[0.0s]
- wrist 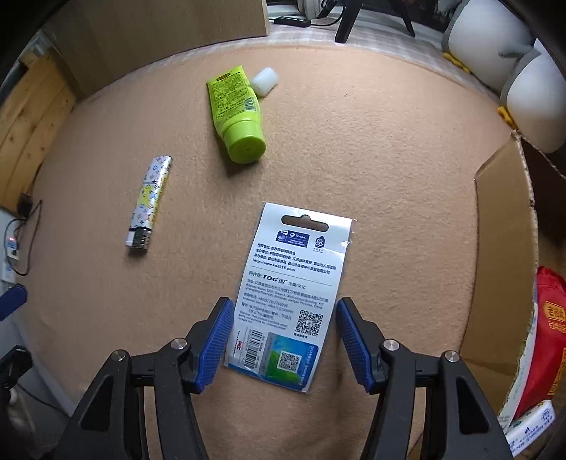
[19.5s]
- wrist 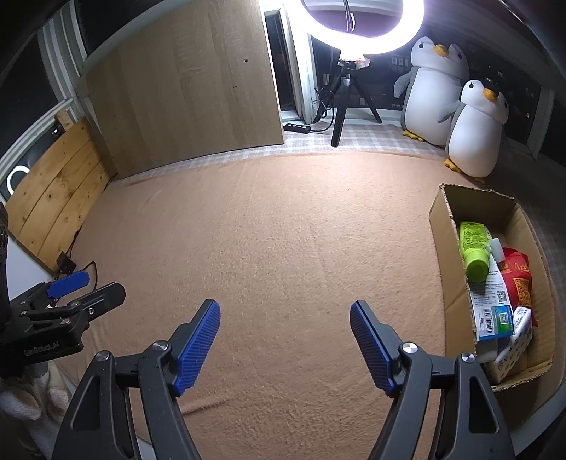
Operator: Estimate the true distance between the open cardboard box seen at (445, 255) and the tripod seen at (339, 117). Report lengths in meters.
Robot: Roughly 0.338m.
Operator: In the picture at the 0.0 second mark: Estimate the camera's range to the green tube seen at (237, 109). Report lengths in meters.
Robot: Roughly 0.146m.
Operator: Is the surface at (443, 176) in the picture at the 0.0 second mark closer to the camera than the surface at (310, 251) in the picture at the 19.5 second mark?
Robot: Yes.
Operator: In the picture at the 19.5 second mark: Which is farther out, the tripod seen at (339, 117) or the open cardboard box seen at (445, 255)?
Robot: The tripod.
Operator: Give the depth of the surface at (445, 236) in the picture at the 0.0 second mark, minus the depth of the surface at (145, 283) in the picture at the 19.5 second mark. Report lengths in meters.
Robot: -0.173m.
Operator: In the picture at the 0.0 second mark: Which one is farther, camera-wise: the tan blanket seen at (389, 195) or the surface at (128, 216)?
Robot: The surface at (128, 216).
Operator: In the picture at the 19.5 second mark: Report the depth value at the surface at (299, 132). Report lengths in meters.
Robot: Roughly 0.480m.
